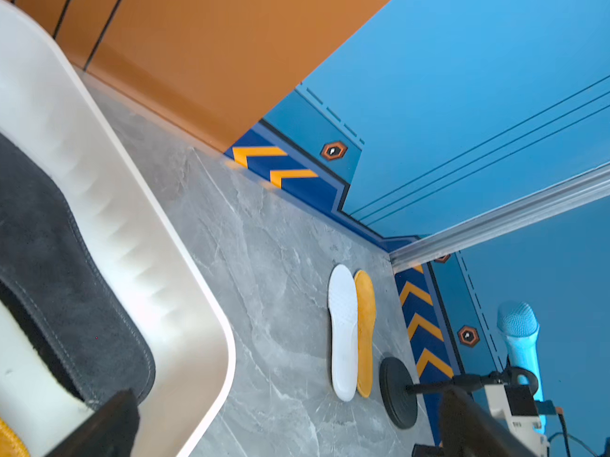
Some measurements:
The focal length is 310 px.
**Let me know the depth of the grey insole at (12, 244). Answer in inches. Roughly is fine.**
Close to 9 inches.

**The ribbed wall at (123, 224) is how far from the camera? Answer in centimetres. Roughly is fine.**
It's about 28 centimetres away.

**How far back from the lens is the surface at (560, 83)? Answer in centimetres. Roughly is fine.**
The camera is 47 centimetres from the surface at (560, 83).

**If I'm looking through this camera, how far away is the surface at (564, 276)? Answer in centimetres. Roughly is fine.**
Around 66 centimetres.

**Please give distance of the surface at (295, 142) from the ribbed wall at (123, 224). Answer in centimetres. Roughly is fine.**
I'd say 29 centimetres.

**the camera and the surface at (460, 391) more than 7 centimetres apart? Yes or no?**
Yes.

